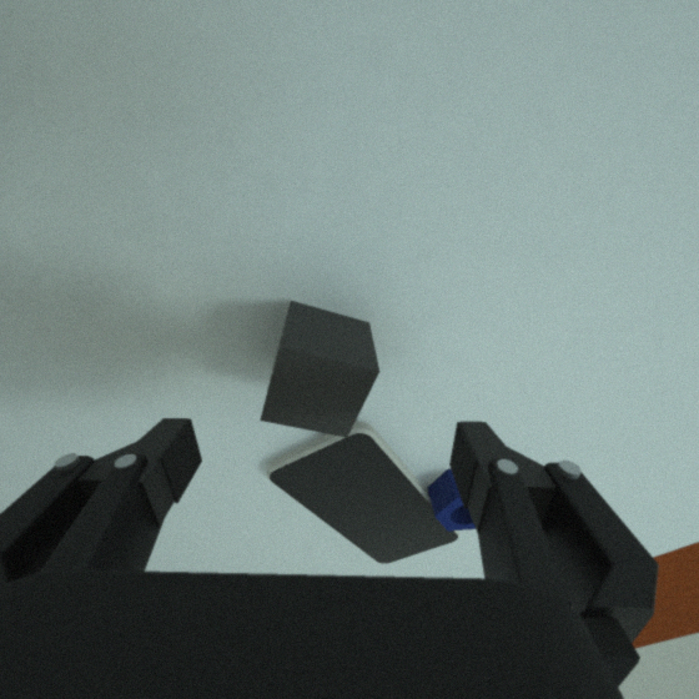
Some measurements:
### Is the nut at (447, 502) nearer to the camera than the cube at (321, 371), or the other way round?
the cube

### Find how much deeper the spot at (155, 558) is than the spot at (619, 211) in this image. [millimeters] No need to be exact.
132 mm

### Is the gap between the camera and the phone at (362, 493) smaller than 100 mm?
no

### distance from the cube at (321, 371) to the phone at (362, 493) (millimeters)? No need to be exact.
127 mm

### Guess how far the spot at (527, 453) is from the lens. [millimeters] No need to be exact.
207 mm

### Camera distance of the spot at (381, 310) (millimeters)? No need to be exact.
144 mm

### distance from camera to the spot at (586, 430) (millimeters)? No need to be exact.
197 mm

